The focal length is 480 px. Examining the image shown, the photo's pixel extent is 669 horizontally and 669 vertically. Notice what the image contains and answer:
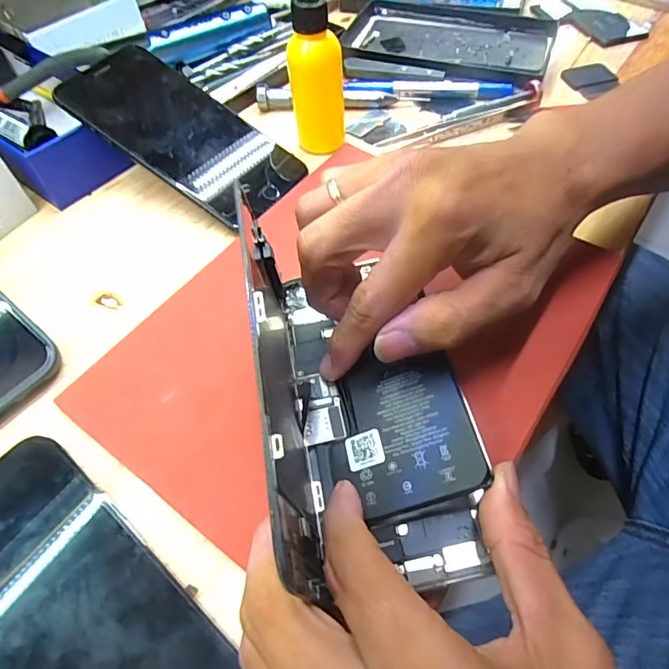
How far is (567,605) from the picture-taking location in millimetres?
143

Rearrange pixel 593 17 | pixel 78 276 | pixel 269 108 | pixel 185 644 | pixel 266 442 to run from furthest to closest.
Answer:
pixel 593 17
pixel 269 108
pixel 78 276
pixel 185 644
pixel 266 442

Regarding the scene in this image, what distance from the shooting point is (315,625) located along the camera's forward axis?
5.19 inches

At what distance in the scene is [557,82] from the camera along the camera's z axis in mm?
387

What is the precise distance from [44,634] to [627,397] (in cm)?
48.0

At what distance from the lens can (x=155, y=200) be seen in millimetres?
327

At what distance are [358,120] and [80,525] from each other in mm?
327

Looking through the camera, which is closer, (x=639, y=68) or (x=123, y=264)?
(x=123, y=264)

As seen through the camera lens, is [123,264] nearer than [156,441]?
No

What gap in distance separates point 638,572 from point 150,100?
48.8 centimetres

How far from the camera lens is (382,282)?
0.625ft

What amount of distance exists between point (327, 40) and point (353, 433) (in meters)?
0.241

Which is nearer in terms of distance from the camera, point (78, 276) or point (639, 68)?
point (78, 276)

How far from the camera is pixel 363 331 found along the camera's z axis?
0.660 feet

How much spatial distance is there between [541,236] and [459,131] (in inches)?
7.68

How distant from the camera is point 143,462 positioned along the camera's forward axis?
21.5cm

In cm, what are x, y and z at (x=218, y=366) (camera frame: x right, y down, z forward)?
(-5.8, 1.6, 24.1)

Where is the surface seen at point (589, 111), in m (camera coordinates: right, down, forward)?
(0.120, -0.105, 0.224)

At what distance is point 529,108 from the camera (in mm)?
356

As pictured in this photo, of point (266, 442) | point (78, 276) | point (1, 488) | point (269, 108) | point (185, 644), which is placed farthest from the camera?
point (269, 108)

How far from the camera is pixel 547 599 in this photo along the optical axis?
143 millimetres

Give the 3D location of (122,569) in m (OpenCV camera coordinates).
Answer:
(-0.082, 0.090, 0.184)

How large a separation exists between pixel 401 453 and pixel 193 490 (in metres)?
0.091
